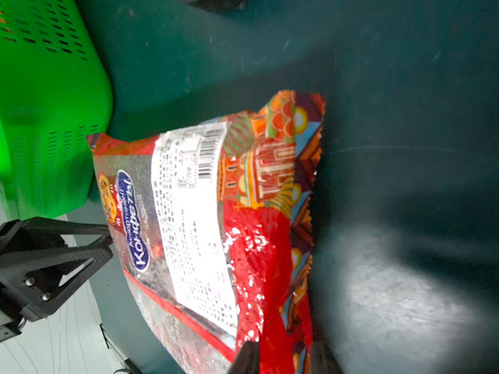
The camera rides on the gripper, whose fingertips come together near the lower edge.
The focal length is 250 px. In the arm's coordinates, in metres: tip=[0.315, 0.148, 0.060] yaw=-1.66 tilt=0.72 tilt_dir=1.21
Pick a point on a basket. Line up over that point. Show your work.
Basket: pixel (34, 74)
Going straight down, the gripper lands at: (275, 359)
Offset right in the picture ≈ -0.243 m
Offset up in the picture ≈ 0.122 m
Picture right, in the arm's axes = (cos(yaw), sin(yaw)) = (cos(-1.66), sin(-1.66)) = (-0.089, -0.996)
Picture up, in the arm's axes = (-sin(yaw), cos(yaw)) = (0.996, -0.089)
Move = offset right × picture right + offset up × picture up = -0.243 × (-0.089, -0.996) + 0.122 × (0.996, -0.089) = (0.143, 0.231) m
Goal = tip + move = (0.315, 0.148) + (0.143, 0.231) = (0.458, 0.379) m
Length of the move = √(0.143² + 0.231²) = 0.272 m
Lined up before moving (within 0.02 m)? 0.272 ≥ 0.02, so no
